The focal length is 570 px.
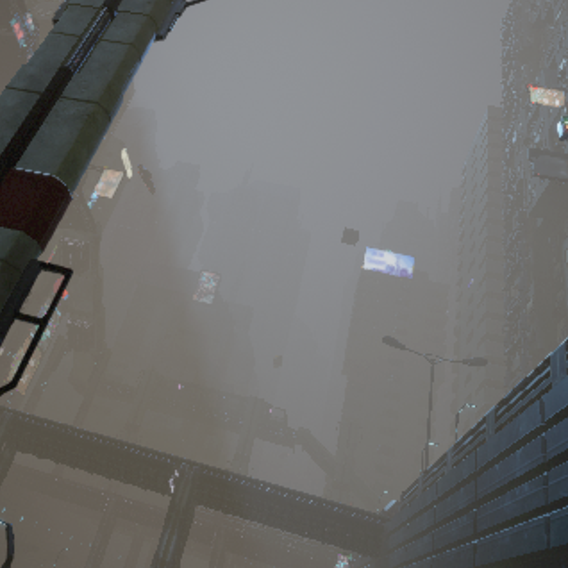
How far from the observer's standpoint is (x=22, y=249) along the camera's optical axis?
8.64 meters

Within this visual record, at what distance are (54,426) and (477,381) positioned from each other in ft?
178

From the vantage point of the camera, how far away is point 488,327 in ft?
255

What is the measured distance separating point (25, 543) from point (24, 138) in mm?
81376

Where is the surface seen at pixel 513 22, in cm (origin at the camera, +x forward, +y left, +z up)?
(7571, -3165, 3661)

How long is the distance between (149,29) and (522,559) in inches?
632

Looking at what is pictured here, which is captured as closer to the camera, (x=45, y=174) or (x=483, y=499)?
(x=45, y=174)

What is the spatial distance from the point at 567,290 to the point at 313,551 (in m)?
40.4

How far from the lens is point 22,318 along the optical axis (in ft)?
27.5

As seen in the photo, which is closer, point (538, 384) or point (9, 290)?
point (9, 290)

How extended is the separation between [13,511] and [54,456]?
141 ft

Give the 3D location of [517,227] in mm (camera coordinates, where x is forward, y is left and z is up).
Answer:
(60669, -23825, 6512)

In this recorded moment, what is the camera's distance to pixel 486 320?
7833 centimetres

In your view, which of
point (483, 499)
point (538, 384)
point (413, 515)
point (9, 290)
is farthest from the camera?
point (413, 515)

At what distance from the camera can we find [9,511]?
75633mm

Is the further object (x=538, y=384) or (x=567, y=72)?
(x=567, y=72)

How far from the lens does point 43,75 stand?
10180 millimetres

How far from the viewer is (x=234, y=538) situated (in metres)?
71.7

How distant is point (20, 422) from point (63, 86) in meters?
36.8

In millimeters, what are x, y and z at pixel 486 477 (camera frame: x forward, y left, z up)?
(20382, -6381, -5849)

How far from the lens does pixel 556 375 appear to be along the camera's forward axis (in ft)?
55.4

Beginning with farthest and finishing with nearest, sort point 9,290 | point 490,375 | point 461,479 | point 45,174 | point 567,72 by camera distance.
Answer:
1. point 490,375
2. point 567,72
3. point 461,479
4. point 45,174
5. point 9,290

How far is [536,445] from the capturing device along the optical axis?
16503 millimetres
